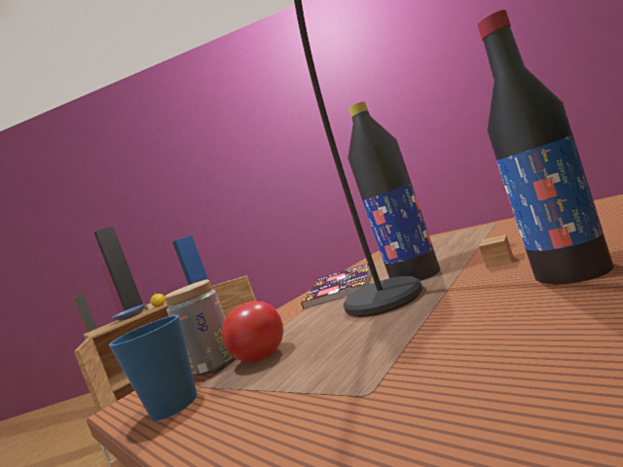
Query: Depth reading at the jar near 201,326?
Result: about 19.5 inches
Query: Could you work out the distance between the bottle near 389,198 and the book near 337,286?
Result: about 8.4 inches
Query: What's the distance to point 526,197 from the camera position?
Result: about 15.4 inches
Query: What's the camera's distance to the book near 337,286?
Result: about 27.4 inches
